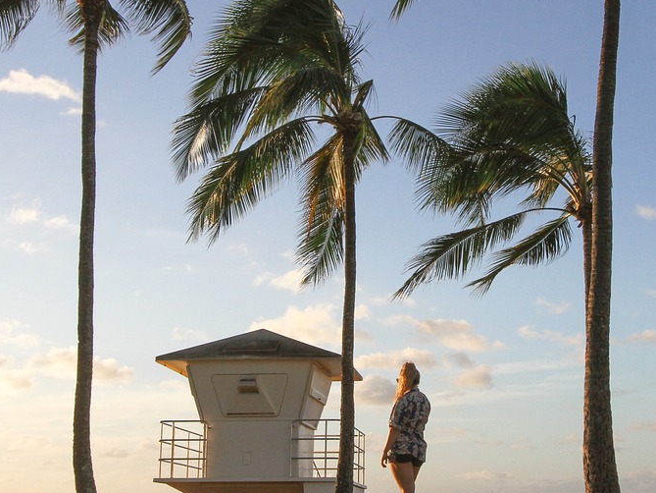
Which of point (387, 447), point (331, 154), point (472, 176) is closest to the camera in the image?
point (387, 447)

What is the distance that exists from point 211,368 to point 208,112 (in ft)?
18.8

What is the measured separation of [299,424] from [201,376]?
218 cm

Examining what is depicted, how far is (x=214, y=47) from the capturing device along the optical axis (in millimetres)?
16877

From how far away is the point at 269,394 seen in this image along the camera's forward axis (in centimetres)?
1987

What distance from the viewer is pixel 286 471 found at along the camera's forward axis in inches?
772

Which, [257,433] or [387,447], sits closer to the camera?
[387,447]

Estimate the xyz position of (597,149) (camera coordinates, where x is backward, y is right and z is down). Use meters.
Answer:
(-11.49, 3.14, -1.13)

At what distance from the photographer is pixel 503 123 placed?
1391 centimetres

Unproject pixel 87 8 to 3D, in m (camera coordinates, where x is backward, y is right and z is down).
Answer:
(-16.88, -3.92, -3.91)

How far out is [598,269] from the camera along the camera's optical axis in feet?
36.5

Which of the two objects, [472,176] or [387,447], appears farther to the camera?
[472,176]

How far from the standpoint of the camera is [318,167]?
59.8 ft

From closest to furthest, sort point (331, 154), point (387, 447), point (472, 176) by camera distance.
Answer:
point (387, 447), point (472, 176), point (331, 154)

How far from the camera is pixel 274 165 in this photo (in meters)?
17.3

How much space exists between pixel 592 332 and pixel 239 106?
8.00m

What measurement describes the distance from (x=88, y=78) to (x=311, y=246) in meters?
5.16

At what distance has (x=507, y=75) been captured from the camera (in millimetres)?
14736

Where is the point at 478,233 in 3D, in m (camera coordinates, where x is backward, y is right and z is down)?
(-16.51, 2.48, -0.22)

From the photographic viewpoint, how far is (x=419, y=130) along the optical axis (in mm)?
17135

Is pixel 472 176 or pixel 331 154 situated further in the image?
pixel 331 154

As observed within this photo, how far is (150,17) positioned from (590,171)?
319 inches

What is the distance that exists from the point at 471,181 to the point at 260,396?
23.2 feet
